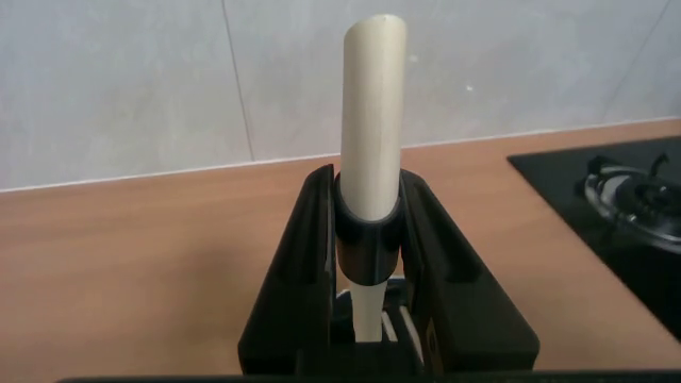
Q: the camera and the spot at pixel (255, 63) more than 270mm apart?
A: Yes
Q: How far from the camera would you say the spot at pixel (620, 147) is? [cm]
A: Roughly 75.5cm from the viewpoint.
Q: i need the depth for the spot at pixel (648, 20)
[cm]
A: Looks like 65.1cm.
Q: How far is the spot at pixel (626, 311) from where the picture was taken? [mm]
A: It's about 459mm away.
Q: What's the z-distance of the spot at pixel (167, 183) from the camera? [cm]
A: 59.4cm from the camera.
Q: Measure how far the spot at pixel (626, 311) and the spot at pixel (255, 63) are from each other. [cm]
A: Roughly 65.0cm.
